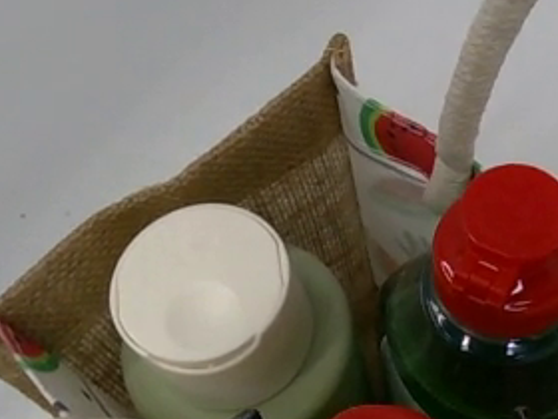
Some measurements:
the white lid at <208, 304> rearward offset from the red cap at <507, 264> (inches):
2.5
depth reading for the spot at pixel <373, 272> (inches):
12.7
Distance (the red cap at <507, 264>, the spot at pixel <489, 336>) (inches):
0.8
